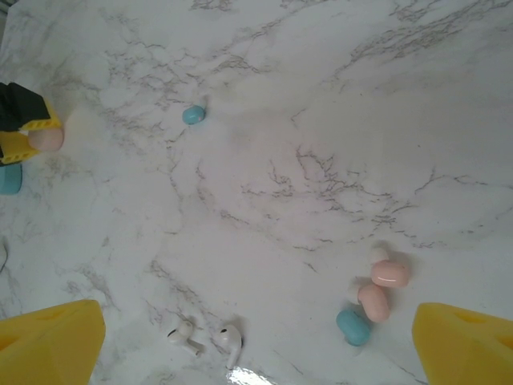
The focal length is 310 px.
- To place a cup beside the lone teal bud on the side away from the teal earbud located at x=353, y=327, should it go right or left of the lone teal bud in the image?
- Left
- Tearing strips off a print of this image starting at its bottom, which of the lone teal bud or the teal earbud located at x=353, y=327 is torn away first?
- The teal earbud
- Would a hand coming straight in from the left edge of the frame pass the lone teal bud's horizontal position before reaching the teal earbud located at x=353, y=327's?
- Yes
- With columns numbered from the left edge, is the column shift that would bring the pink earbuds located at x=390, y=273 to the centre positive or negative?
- Negative
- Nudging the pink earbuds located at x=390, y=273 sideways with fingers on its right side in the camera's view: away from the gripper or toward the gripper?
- Toward the gripper
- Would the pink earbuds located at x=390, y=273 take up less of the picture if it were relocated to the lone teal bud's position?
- Yes
